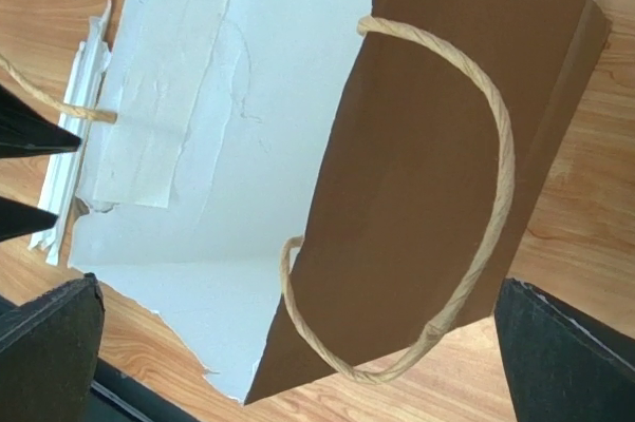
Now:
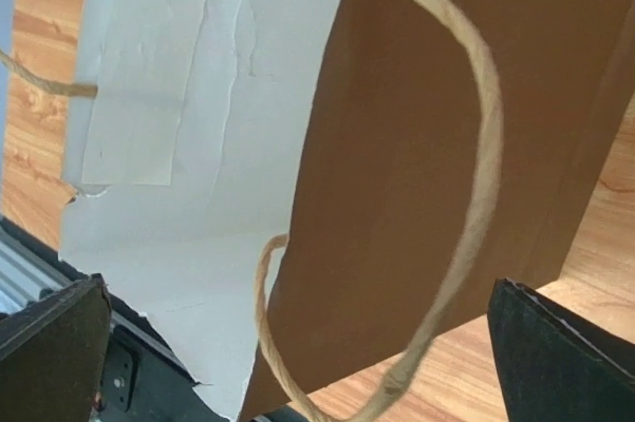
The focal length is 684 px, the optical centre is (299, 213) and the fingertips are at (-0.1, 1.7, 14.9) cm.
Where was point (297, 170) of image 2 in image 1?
[316, 181]
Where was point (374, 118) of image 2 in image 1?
[366, 148]
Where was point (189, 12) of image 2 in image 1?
[198, 57]
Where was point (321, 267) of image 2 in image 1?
[323, 271]
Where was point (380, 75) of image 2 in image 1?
[374, 113]
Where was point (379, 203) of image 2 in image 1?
[362, 220]
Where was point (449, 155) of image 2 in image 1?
[419, 187]
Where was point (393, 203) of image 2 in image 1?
[372, 222]
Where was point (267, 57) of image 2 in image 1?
[257, 102]
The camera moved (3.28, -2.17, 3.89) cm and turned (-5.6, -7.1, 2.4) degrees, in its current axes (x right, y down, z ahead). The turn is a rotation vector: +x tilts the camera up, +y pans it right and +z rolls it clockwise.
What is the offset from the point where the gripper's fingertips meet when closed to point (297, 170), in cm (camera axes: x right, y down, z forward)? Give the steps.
Same point in image 1: (316, 181)
Lens distortion: small
With the camera's turn undone = (316, 181) rotated by (5.6, 7.1, -2.4) degrees = (399, 110)
Parallax in x = 399 - 297 = 102 px
Pixels from centre = 399 - 299 = 100 px
Depth = (focal length × move right - pixels from centre × move ahead) / parallax = (684 × 3.28 - 100 × 3.89) / 102 = (2243.52 - 389) / 102 = 1854.52 / 102 = 18.2 cm
Right of the camera = (x - centre x) × depth / focal length = (297 - 299) × 18.2 / 684 = -0.1 cm
Down from the camera = (y - centre y) × depth / focal length = (170 - 213) × 18.2 / 684 = -1.1 cm
From the fingertips = (right, down, depth) - fingertips = (-0.1, -1.1, 18.2) - (-0.1, 1.7, 14.9) = (0.0, -2.8, 3.3) cm
Between the fingers? no
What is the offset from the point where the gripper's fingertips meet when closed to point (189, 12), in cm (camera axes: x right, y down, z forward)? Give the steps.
Same point in image 1: (198, 57)
Lens distortion: small
With the camera's turn undone = (198, 57) rotated by (5.6, 7.1, -2.4) degrees = (274, -10)
Parallax in x = 274 - 189 = 85 px
Pixels from centre = 274 - 299 = -25 px
Depth = (focal length × move right - pixels from centre × move ahead) / parallax = (684 × 3.28 - (-25) × 3.89) / 85 = (2243.52 - (-97.25)) / 85 = 2340.77 / 85 = 27.5 cm
Right of the camera = (x - centre x) × depth / focal length = (189 - 299) × 27.5 / 684 = -4.4 cm
Down from the camera = (y - centre y) × depth / focal length = (12 - 213) × 27.5 / 684 = -8.1 cm
From the fingertips = (right, down, depth) - fingertips = (-4.4, -8.1, 27.5) - (-0.1, 1.7, 14.9) = (-4.3, -9.8, 12.6) cm
Between the fingers? no
